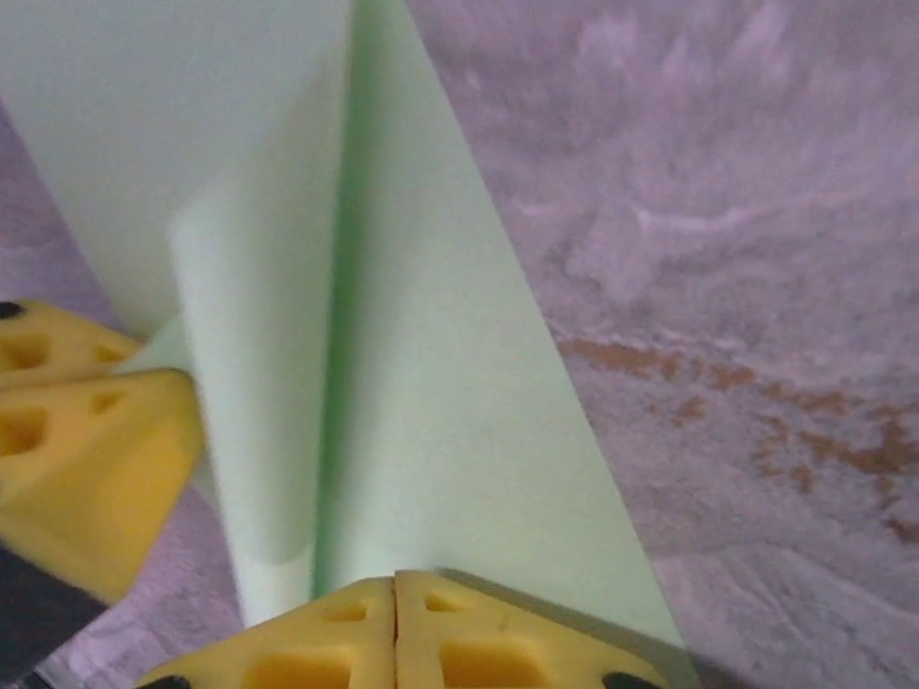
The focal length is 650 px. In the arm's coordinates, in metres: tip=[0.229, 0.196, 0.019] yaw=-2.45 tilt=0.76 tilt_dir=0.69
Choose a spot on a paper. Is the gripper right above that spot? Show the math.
Paper: at (261, 156)
Going straight down, the gripper lands at: (425, 583)
Offset right in the picture ≈ -0.023 m
Offset up in the picture ≈ 0.060 m
Picture right, in the arm's axes = (cos(yaw), sin(yaw)) = (cos(-2.45), sin(-2.45)) = (-0.770, -0.638)
Picture up, in the arm's axes = (-sin(yaw), cos(yaw)) = (0.638, -0.770)
Move = offset right · picture right + offset up · picture up = -0.023 · (-0.770, -0.638) + 0.060 · (0.638, -0.770) = (0.056, -0.032) m
New position = tip + move = (0.229, 0.196) + (0.056, -0.032) = (0.285, 0.164) m
Length of the move = √(0.056² + (-0.032)²) = 0.064 m
Lined up (within 0.02 m)? 0.064 ≥ 0.02, so no
